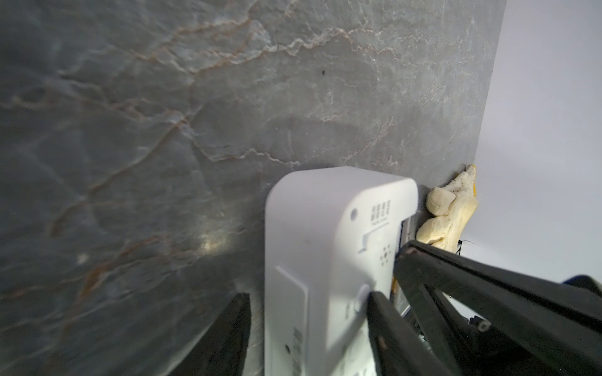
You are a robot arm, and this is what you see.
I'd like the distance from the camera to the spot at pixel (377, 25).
14 cm
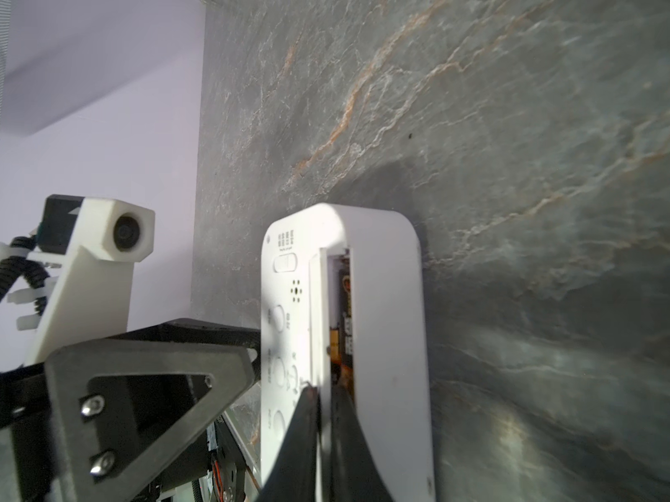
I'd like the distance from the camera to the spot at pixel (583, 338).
8 cm
